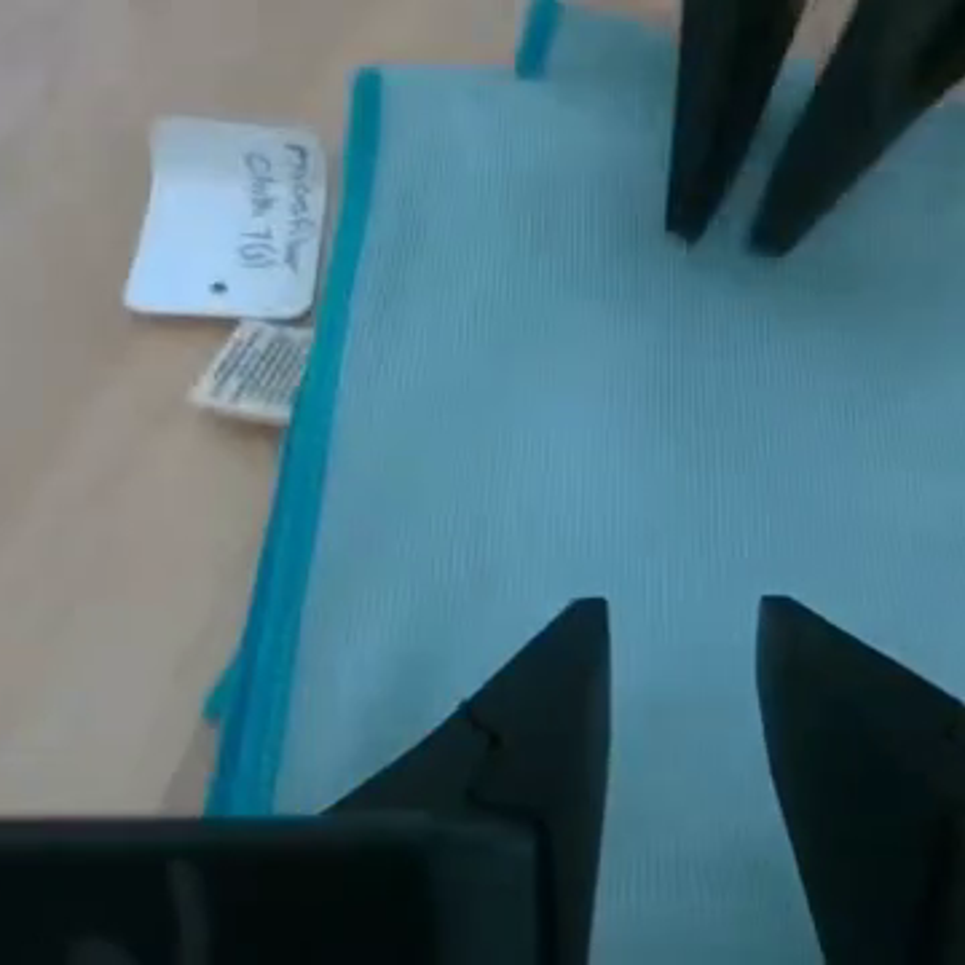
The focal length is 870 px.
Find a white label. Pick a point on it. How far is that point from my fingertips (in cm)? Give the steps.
Where the fingertips would meet: pixel (688, 641), depth ≈ 11.0 cm
White label: pixel (253, 376), depth ≈ 16.3 cm
Forward = object depth - fingertip depth = 16.3 - 11.0 = 5.3 cm
Right of the fingertips ≈ -7.7 cm
Down from the fingertips ≈ -4.0 cm
Straight-line distance = sqrt(forward^2 + right^2 + down^2) = sqrt(5.3^2 + (-7.7)^2 + (-4.0)^2) = 10.2 cm
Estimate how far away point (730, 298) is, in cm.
18.0
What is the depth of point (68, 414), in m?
0.157
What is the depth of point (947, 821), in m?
0.059
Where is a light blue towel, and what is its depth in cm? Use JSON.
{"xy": [912, 427], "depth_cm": 16.9}
